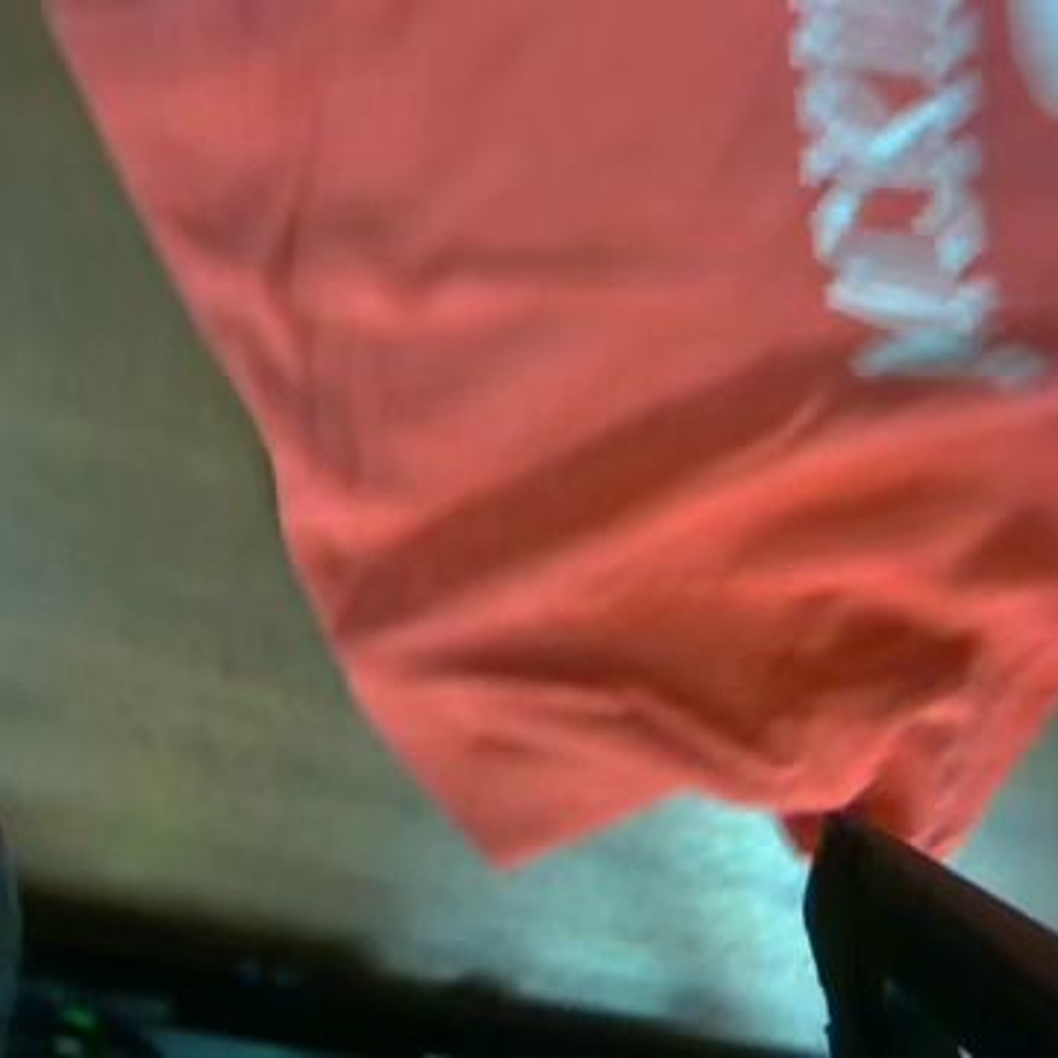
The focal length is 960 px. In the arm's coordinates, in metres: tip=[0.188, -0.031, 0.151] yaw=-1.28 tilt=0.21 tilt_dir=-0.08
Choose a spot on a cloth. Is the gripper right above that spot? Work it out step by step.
Cloth: at (780, 327)
Spot straight below the gripper: (368, 502)
Offset right in the image ≈ 0.108 m
Offset up in the image ≈ 0.046 m
Image right, in the arm's axes = (cos(yaw), sin(yaw)) = (cos(-1.28), sin(-1.28)) = (0.287, -0.958)
Image up, in the arm's axes = (-sin(yaw), cos(yaw)) = (0.958, 0.287)
Move = offset right × image right + offset up × image up = 0.108 × (0.287, -0.958) + 0.046 × (0.958, 0.287) = (0.075, -0.090) m
New position = tip + move = (0.188, -0.031) + (0.075, -0.090) = (0.263, -0.121) m
Length of the move = √(0.075² + (-0.090)²) = 0.117 m
Lined up (within 0.02 m)? 0.117 ≥ 0.02, so no
